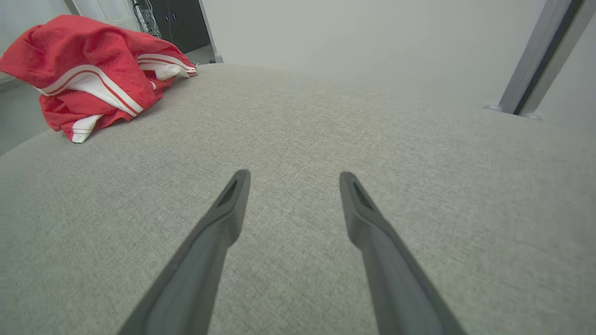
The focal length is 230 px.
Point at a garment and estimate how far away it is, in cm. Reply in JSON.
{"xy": [93, 74], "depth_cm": 27.1}
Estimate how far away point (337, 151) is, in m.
0.205
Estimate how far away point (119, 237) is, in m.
0.157
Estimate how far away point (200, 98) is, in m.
0.326
